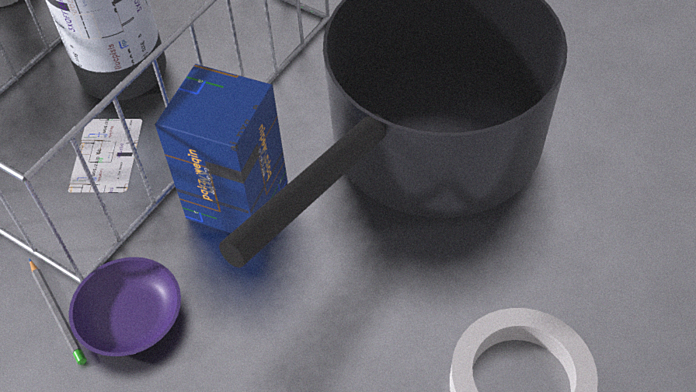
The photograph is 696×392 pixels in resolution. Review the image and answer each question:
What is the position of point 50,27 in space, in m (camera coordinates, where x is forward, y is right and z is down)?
(0.919, -0.310, -0.175)

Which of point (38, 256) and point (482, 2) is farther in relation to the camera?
point (482, 2)

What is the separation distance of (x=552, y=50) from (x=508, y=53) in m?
0.079

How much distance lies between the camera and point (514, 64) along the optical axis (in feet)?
2.719

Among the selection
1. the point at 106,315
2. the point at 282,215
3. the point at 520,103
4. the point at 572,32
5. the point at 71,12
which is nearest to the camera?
the point at 282,215

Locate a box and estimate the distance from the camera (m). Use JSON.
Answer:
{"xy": [223, 146], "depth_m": 0.655}

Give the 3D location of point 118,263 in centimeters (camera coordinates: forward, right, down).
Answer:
(72.6, -18.9, 5.5)

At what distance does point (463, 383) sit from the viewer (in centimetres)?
64.7

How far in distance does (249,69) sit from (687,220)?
431mm

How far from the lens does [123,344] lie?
697mm

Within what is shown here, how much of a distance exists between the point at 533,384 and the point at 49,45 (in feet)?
1.900

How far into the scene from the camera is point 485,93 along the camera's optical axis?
0.838 metres

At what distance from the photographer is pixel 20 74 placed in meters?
0.875

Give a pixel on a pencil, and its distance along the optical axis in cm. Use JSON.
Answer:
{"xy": [57, 314], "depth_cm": 71.3}

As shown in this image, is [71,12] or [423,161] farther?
[71,12]

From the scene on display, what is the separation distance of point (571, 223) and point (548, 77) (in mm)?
130

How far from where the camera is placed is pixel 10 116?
0.849 m

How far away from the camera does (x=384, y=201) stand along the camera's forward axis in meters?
0.767

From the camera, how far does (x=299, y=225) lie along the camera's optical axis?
76.3cm

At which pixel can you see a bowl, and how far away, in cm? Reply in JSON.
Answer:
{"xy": [124, 306], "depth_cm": 71.8}

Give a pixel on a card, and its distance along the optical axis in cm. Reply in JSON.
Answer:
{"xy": [106, 156], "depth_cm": 81.4}
